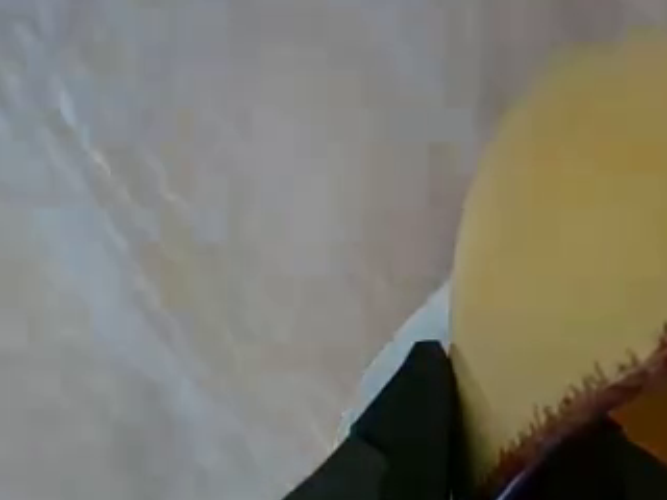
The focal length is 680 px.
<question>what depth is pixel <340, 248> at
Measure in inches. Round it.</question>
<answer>7</answer>
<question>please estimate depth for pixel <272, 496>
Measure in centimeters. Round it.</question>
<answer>18</answer>
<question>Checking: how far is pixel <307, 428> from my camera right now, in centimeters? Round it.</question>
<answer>18</answer>
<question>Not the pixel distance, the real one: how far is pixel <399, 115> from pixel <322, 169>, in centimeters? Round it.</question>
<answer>3</answer>
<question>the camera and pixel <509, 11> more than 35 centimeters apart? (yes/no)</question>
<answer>No.</answer>
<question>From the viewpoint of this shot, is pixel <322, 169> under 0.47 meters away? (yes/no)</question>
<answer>Yes.</answer>
